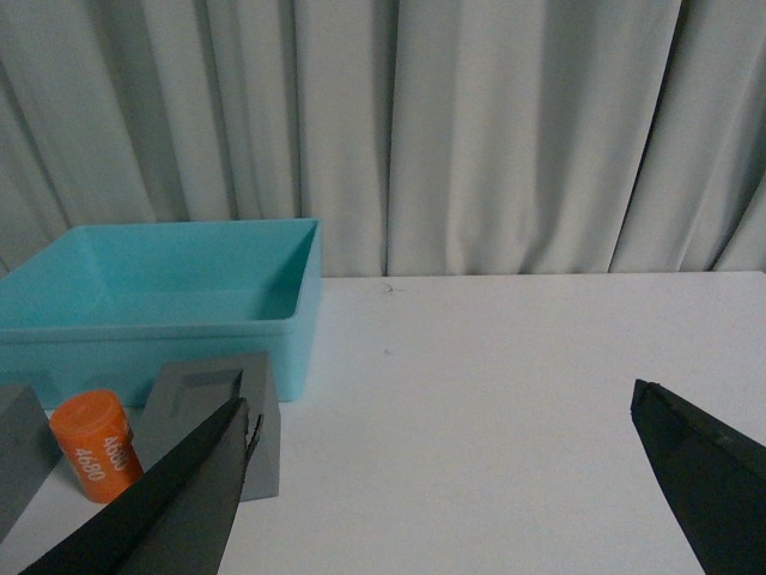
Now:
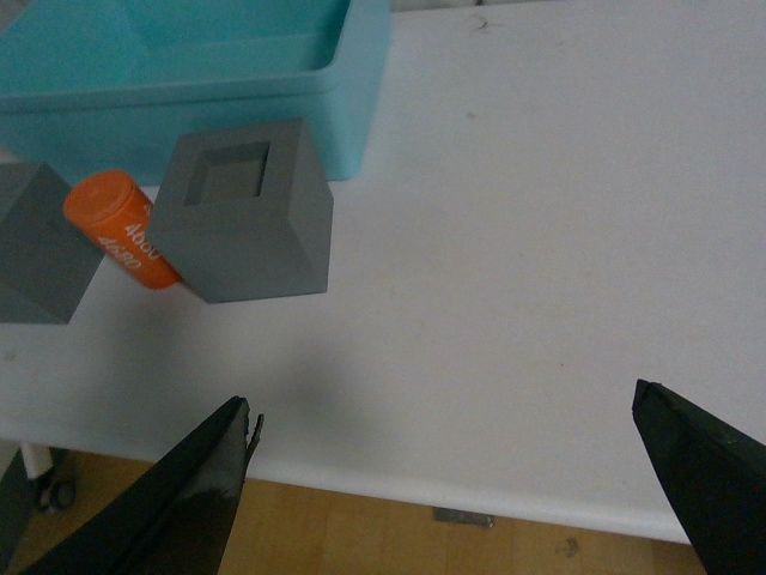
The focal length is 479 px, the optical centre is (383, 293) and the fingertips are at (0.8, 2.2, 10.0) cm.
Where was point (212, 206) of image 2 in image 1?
[187, 420]
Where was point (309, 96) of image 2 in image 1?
[273, 337]
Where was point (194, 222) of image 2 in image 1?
[173, 432]
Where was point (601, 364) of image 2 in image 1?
[509, 539]
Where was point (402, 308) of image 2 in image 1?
[345, 505]
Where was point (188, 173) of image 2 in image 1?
[172, 392]
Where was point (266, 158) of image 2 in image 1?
[236, 382]
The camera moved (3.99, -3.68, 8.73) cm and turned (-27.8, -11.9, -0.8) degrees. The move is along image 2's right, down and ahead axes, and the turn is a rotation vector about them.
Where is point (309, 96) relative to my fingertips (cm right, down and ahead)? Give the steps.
Same point in image 1: (273, 337)
Lens distortion: small
Without the rotation = (273, 337) rotated by (27.8, 11.9, 0.8) degrees = (373, 94)
Disparity in x = 373 - 309 = 64 px
Pixels from centre = 373 - 383 = -10 px
Depth = (focal length * move right - pixels from centre * move ahead) / disparity = (479 * 3.99 - (-10) * 8.73) / 64 = (1911.21 - (-87.3)) / 64 = 1998.51 / 64 = 31.2 cm
Right of the camera = (x - centre x) * depth / focal length = (309 - 383) * 31.2 / 479 = -4.8 cm
Down from the camera = (y - centre y) * depth / focal length = (96 - 293) * 31.2 / 479 = -12.8 cm
From the fingertips = (right, down, depth) - fingertips = (-4.8, -12.8, 31.2) - (0.8, 2.2, 10.0) = (-5.6, -15.0, 21.2) cm
Between the fingers? no
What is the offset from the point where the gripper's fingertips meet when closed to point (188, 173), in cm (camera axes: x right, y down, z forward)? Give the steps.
Same point in image 1: (172, 392)
Lens distortion: small
Without the rotation = (172, 392) rotated by (27.8, 11.9, 0.8) degrees = (281, 153)
Disparity in x = 281 - 188 = 93 px
Pixels from centre = 281 - 383 = -102 px
Depth = (focal length * move right - pixels from centre * move ahead) / disparity = (479 * 3.99 - (-102) * 8.73) / 93 = (1911.21 - (-890.46)) / 93 = 2801.67 / 93 = 30.1 cm
Right of the camera: about -12.4 cm
Down from the camera: about -7.6 cm
From the fingertips = (right, down, depth) - fingertips = (-12.4, -7.6, 30.1) - (0.8, 2.2, 10.0) = (-13.2, -9.8, 20.1) cm
Between the fingers? no
